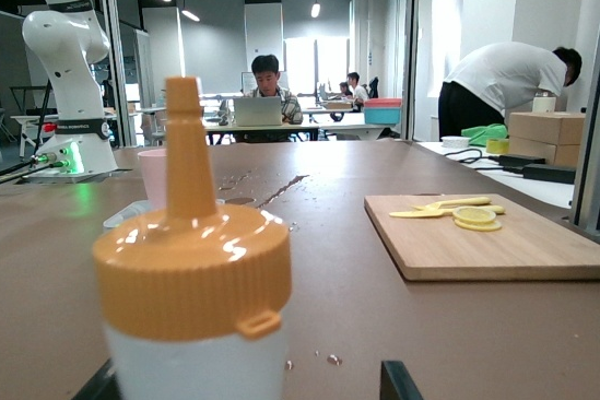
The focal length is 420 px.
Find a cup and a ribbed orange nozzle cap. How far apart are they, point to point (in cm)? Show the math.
Cup: at (152, 160), depth ~ 54.8 cm
Ribbed orange nozzle cap: at (196, 269), depth ~ 8.6 cm
Difference in the image plane ~ 17.7 cm
Depth difference = 54.8 - 8.6 = 46.2 cm
Distance = sqrt(difference in the image plane**2 + depth difference**2) = sqrt(17.7**2 + 46.2**2) = 49.5 cm
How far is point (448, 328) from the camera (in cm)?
35.7
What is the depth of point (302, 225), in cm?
64.8
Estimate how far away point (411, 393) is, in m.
0.123
